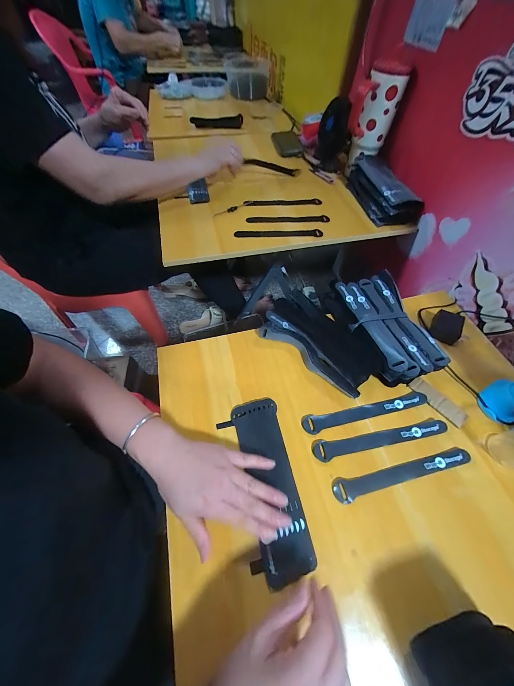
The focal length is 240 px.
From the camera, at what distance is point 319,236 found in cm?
58.3

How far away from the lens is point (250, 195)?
0.69 metres

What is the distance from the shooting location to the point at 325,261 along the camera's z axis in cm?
131.9

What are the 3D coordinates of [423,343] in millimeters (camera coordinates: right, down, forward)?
(286, 1, 411)

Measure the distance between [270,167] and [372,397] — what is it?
2.434 ft

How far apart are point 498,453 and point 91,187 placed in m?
0.92

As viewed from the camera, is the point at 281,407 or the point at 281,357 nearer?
the point at 281,407

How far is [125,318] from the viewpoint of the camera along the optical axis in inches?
44.25

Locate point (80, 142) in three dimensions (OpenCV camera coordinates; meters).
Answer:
(-0.391, -0.443, 0.529)

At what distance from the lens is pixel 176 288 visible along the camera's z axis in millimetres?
1192

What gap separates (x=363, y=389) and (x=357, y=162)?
0.74m

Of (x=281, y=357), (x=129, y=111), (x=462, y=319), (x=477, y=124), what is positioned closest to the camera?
(x=281, y=357)

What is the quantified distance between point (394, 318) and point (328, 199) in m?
0.44

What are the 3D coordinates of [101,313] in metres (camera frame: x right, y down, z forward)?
(-0.759, -0.142, 1.166)

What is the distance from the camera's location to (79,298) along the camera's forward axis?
2.594 ft

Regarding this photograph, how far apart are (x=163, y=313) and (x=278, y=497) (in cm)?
101.7

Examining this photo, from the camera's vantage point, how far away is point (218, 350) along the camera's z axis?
0.42m

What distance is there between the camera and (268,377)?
1.302ft

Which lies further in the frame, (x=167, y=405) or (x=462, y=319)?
(x=462, y=319)

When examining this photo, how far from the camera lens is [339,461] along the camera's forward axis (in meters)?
0.33

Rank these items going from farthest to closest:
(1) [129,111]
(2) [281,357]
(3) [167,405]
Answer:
(1) [129,111], (2) [281,357], (3) [167,405]

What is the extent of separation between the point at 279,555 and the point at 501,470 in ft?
1.13

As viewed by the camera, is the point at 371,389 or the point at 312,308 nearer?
the point at 371,389
